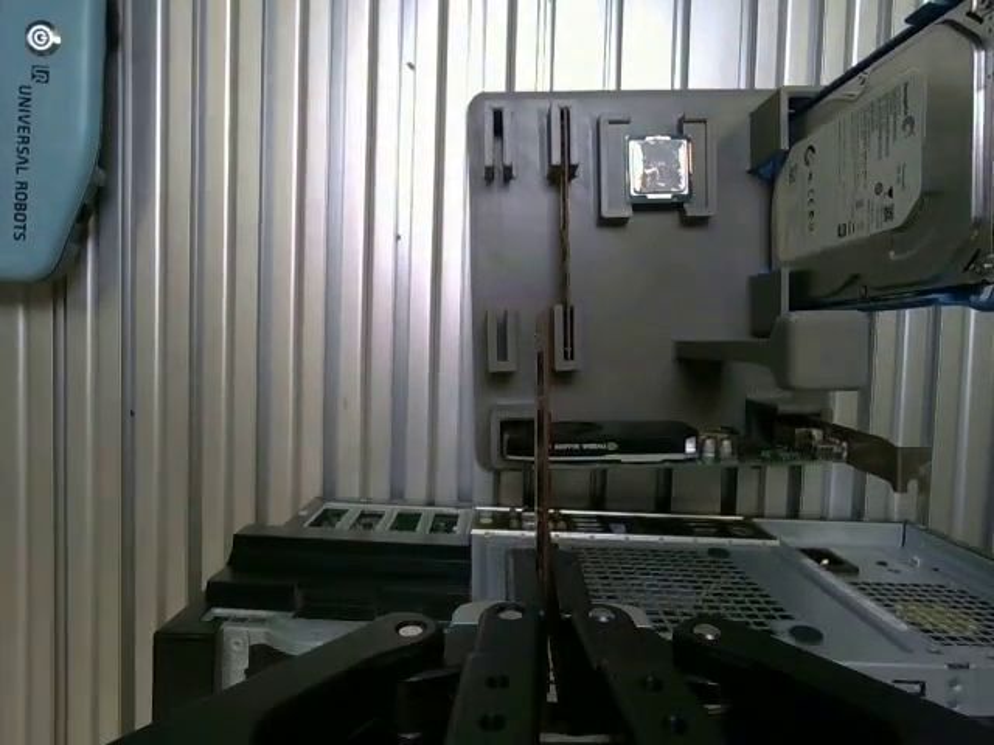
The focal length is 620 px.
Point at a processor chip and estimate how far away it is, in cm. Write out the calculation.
Position in the image: (657, 155)
Opposite edges: (659, 135), (659, 202)
Span in pixels = 202 − 135 = 67 px
Real span ≈ 3.6 cm
Distance from the camera = focal length × real span / span in pixels = 620 × 3.6 / 67 = 33.3 cm
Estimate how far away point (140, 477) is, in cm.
35.8
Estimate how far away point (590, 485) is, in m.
0.362
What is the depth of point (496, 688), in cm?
8.5
